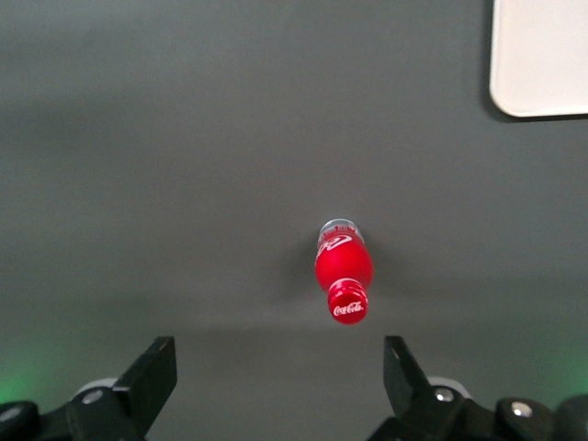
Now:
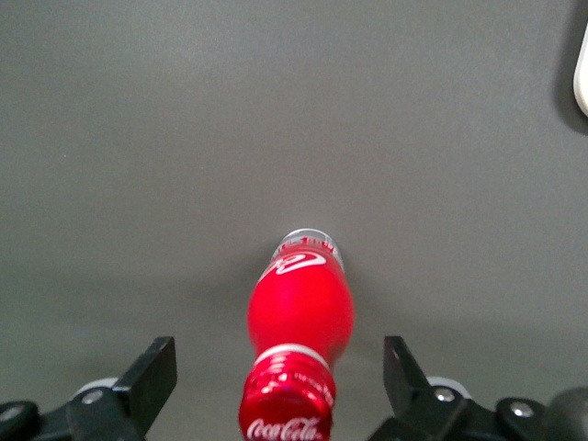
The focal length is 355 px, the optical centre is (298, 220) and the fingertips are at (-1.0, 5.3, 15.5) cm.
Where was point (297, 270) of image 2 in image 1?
[339, 246]
